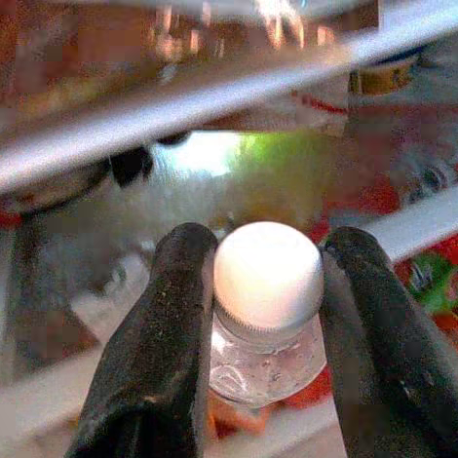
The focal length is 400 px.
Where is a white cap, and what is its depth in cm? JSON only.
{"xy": [267, 262], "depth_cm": 9.3}
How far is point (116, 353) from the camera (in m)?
0.062
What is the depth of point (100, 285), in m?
0.221
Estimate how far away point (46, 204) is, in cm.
25.2
